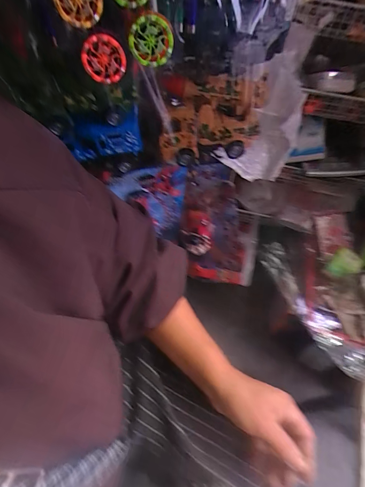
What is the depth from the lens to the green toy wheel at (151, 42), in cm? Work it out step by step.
Edges: (152, 11), (152, 67)
True size across the line of sight: about 5.3 cm
Size in the image = 67 - 11 = 56 px
Focal length: about 300 px
Depth = focal length * true size / size in the image = 300 * 5.3 / 56 = 28.4 cm
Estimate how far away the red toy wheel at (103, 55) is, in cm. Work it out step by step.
Edges: (103, 32), (103, 84)
True size across the line of sight: about 5.0 cm
Size in the image = 84 - 32 = 52 px
Depth = focal length * true size / size in the image = 300 * 5.0 / 52 = 28.8 cm
